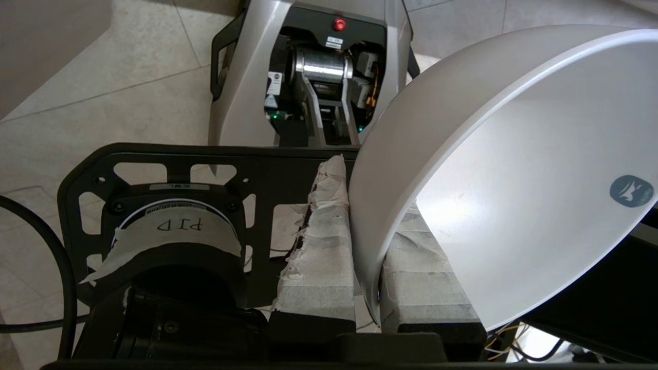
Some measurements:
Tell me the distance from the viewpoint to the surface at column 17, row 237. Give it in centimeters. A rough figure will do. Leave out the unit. 114
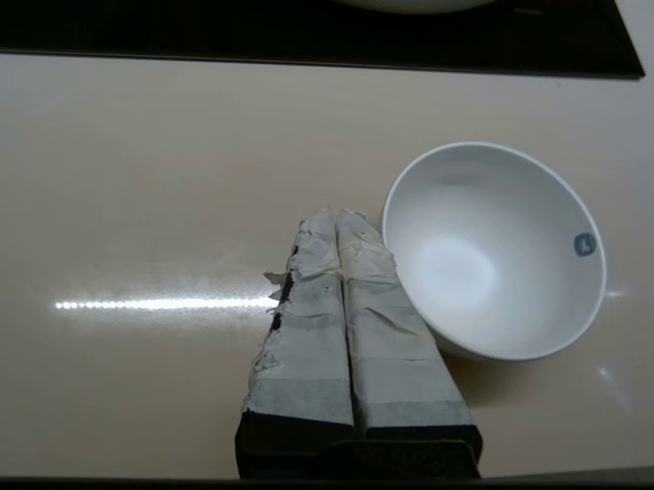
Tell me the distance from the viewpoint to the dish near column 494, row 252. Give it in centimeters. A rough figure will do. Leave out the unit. 27
